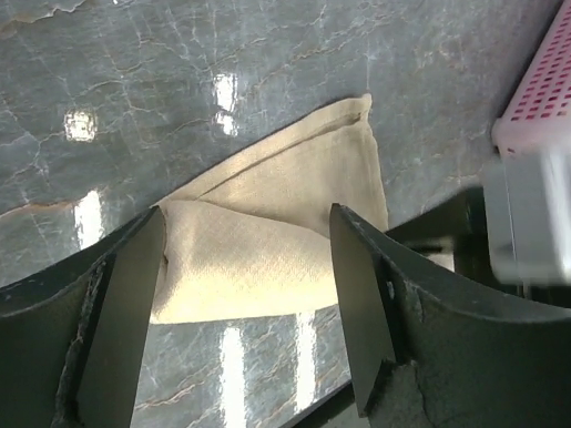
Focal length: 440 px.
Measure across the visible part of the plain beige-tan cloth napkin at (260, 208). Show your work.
Physical size ≈ 8.9 cm
Opposite edges: (252, 146), (275, 315)
Size in the image = sqrt((275 - 252)^2 + (315 - 146)^2) = 171 px
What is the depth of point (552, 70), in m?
0.43
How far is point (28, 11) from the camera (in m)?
0.16
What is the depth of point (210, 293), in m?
0.19
